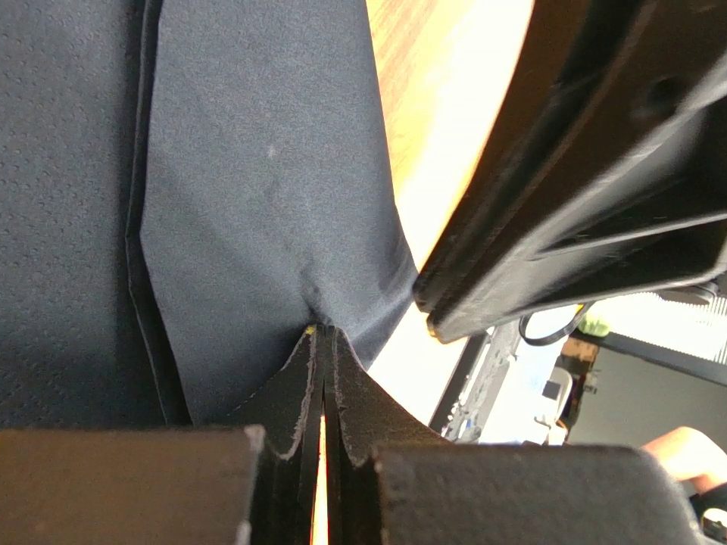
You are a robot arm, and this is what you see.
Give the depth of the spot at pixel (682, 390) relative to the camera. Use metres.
3.937 m.
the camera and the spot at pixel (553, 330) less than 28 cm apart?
No.
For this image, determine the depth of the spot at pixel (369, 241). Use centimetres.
15.2 cm.
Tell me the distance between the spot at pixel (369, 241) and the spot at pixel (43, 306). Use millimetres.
94 mm.
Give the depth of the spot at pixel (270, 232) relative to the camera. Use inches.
4.5 in.
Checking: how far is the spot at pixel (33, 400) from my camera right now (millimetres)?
79 mm.
